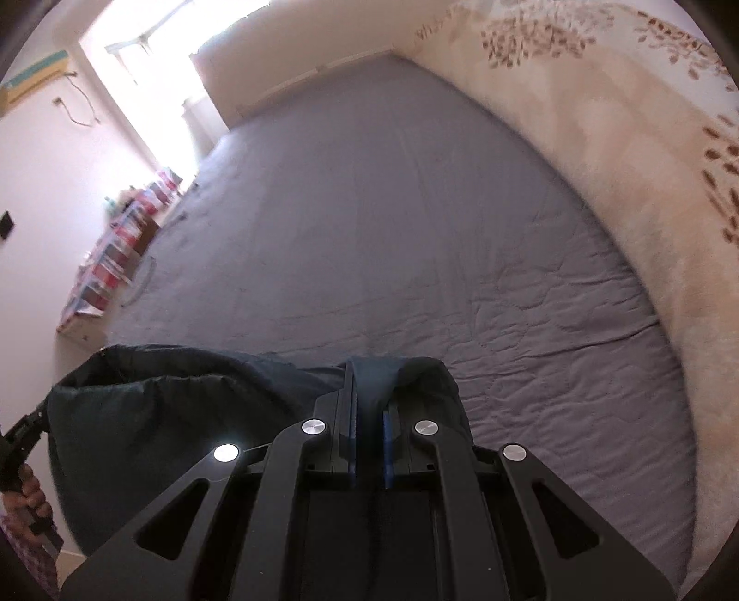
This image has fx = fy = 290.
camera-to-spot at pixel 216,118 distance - 259.0 cm
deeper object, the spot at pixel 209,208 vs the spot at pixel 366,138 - The spot at pixel 209,208
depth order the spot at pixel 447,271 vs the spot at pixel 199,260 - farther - The spot at pixel 199,260
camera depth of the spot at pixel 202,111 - 245.0 cm
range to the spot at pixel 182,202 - 79.8 cm
